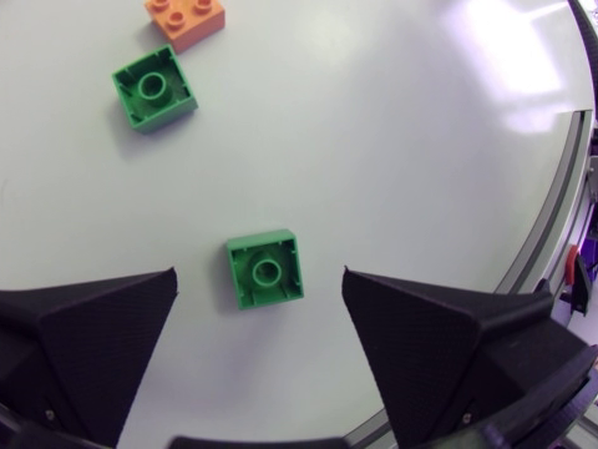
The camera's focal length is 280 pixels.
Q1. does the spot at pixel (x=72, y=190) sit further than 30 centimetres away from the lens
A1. nope

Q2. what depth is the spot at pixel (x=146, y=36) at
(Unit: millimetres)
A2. Around 113 millimetres.

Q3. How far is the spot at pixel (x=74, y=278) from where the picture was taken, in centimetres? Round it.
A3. About 13 centimetres from the camera.

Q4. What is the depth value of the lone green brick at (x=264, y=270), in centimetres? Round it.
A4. That's 14 centimetres.

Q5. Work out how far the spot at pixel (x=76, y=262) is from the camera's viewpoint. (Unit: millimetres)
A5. Close to 124 millimetres.

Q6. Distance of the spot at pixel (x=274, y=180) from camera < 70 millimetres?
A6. nope

